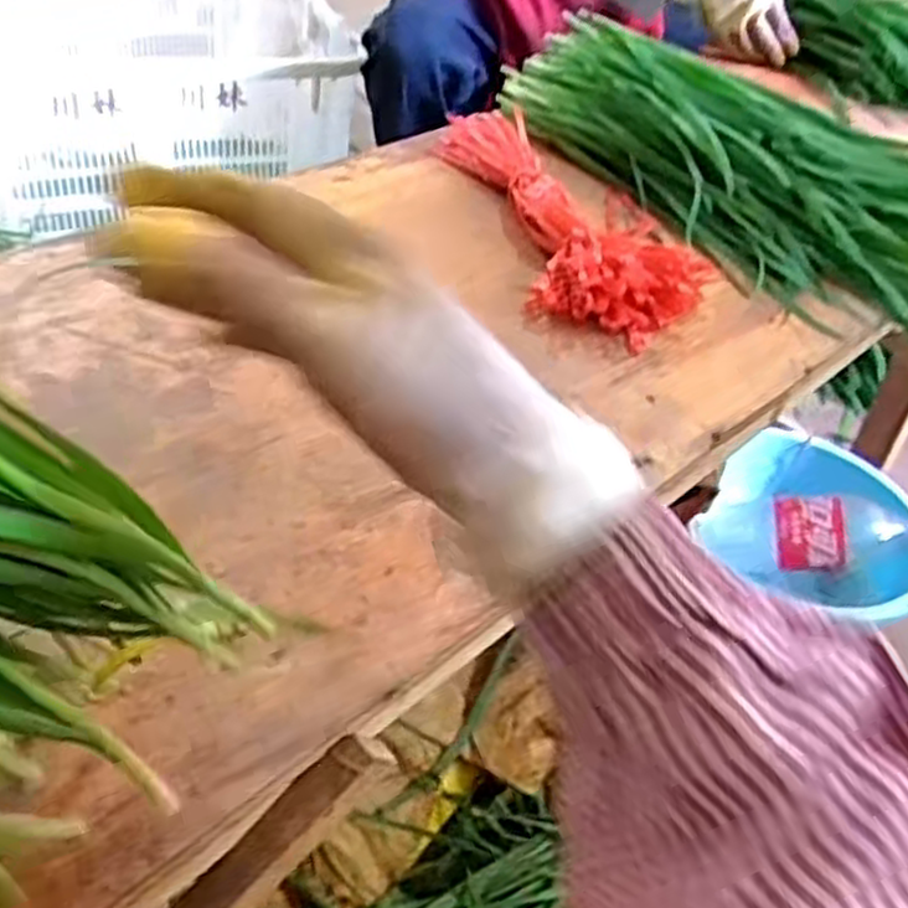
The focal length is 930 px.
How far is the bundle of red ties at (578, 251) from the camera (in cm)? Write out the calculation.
Edges: (450, 120), (692, 312)
Actual span ≈ 25.6 cm
Span in pixels = √((692 − 450)² + (312 − 120)²) = 309 px
Depth = focal length × actual span ÷ span in pixels = 930 × 25.6 ÷ 309 = 77.0 cm
